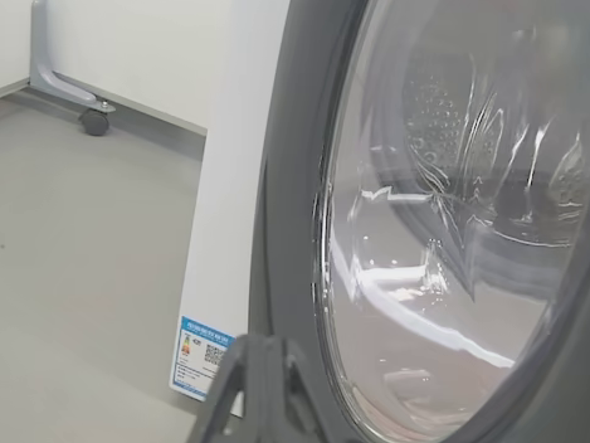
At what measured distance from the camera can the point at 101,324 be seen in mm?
736

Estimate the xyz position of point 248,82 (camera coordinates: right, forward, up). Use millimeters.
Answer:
(-37, 529, 114)

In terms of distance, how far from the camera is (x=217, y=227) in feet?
1.987

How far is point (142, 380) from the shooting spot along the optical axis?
684mm

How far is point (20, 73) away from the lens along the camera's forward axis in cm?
126.3

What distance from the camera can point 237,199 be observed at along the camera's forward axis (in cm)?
58.4

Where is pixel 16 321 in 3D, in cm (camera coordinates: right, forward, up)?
(-31.9, 69.2, -11.5)

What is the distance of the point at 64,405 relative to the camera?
24.31 inches

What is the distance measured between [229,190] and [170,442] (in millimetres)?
272

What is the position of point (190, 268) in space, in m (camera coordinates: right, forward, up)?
(-0.105, 0.626, -0.049)

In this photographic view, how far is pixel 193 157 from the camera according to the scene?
1210 millimetres

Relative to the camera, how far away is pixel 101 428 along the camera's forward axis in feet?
1.995

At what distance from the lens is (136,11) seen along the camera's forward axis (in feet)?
3.938
